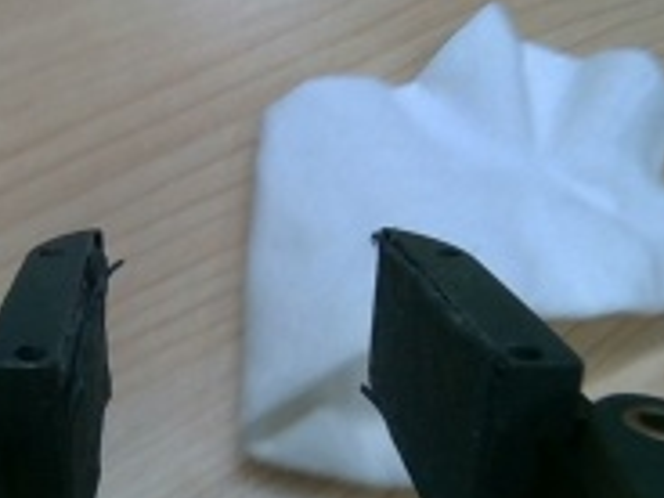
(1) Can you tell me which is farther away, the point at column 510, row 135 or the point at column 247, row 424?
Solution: The point at column 510, row 135.
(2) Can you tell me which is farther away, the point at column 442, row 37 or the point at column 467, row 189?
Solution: The point at column 442, row 37.
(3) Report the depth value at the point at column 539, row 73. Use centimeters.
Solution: 22.0 cm.
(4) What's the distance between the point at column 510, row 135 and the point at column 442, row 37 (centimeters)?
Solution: 5.1 cm.
